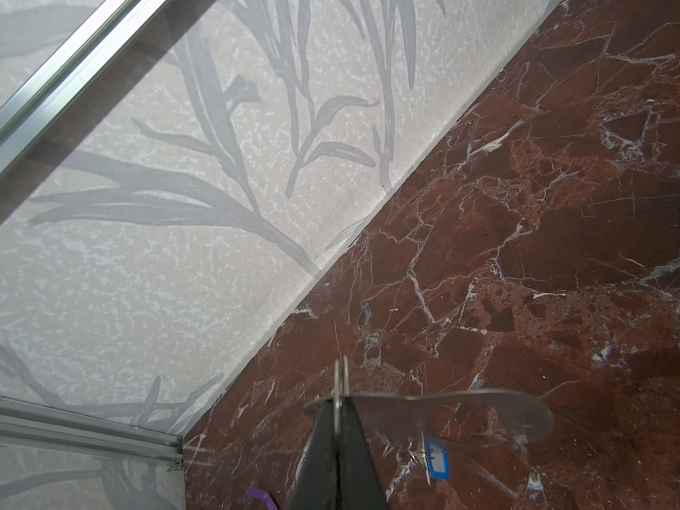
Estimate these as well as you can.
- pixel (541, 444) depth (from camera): 9.2 in
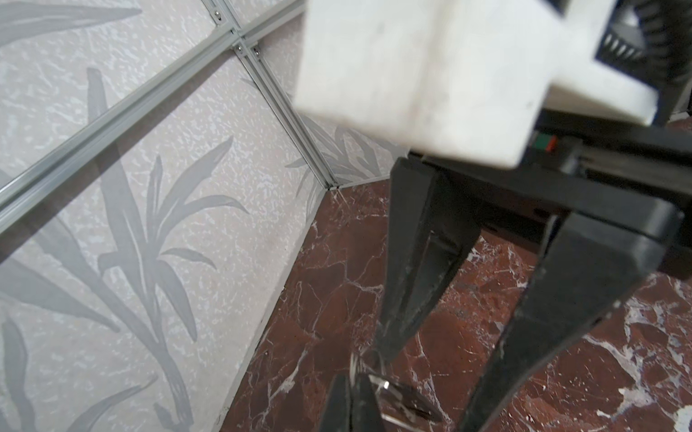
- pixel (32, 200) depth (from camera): 13.4 in
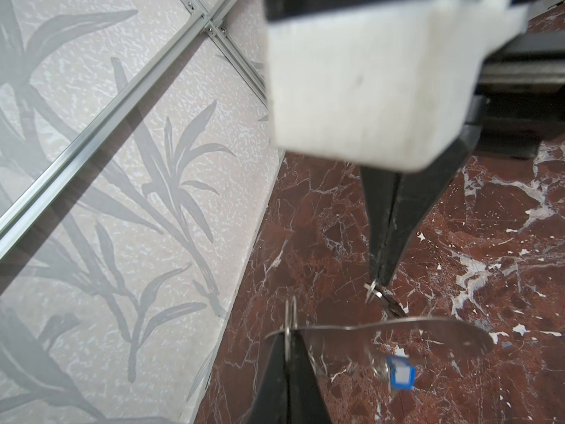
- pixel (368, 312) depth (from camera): 13.6 in
